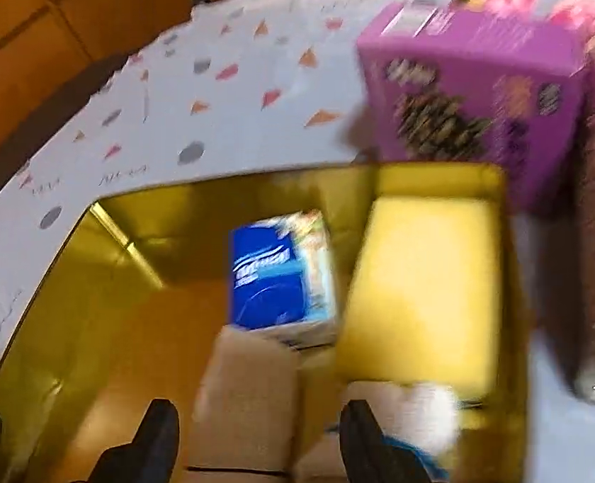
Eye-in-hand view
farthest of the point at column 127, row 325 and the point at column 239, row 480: The point at column 127, row 325
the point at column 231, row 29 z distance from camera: 57.6cm
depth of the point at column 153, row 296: 28.2cm
